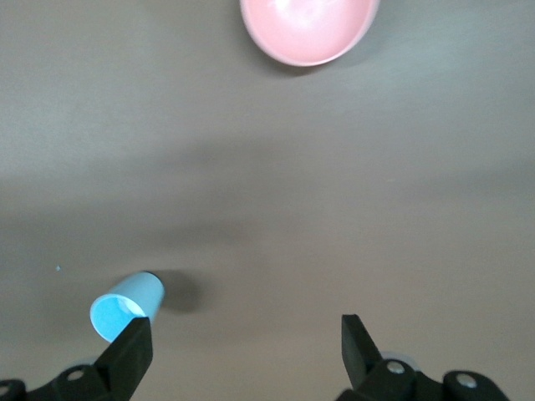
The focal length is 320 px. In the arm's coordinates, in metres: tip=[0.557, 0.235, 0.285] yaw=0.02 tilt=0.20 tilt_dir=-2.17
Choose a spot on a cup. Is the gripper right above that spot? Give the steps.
Cup: pixel (136, 296)
Where the gripper would land: (283, 188)
Gap right in the picture ≈ -0.184 m
Gap up in the picture ≈ -0.126 m
Picture right, in the arm's axes = (cos(yaw), sin(yaw)) = (cos(0.02), sin(0.02)) = (1.000, 0.020)
Picture up, in the arm's axes = (-sin(yaw), cos(yaw)) = (-0.020, 1.000)
Move = gap right · picture right + gap up · picture up = -0.184 · (1.000, 0.020) + (-0.126) · (-0.020, 1.000) = (-0.181, -0.130) m
Goal = tip + move = (0.557, 0.235) + (-0.181, -0.130) = (0.376, 0.105) m
Distance to move = √((-0.181)² + (-0.130)²) = 0.223 m
Lined up (within 0.02 m)? 0.223 ≥ 0.02, so no
